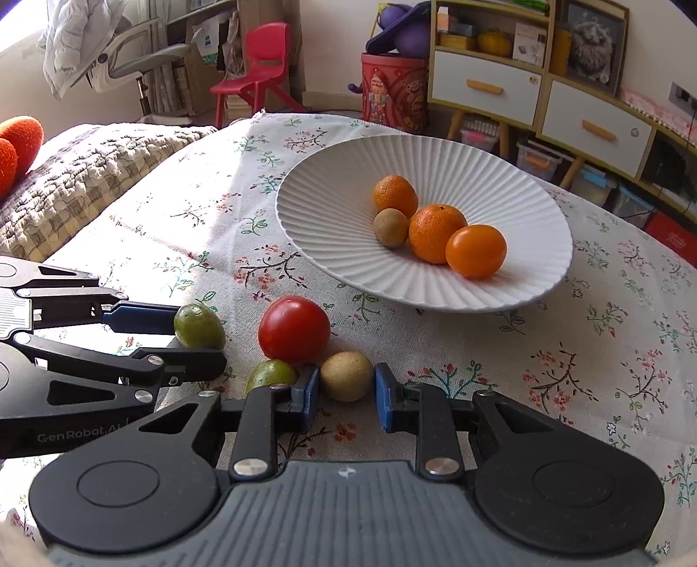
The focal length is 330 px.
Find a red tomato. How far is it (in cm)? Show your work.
Location: (294, 327)
Edges: (260, 321), (329, 338)
Apparent size = √((329 − 260)² + (338 − 321)²) = 71 px
Physical size ≈ 3.7 cm
Distance from the camera = focal length × physical size ÷ apparent size = 330 × 3.7 ÷ 71 = 17.2 cm
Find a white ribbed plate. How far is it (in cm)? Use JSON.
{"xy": [325, 209], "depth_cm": 22.8}
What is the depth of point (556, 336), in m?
0.180
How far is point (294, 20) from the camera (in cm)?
120.3
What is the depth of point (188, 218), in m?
0.266
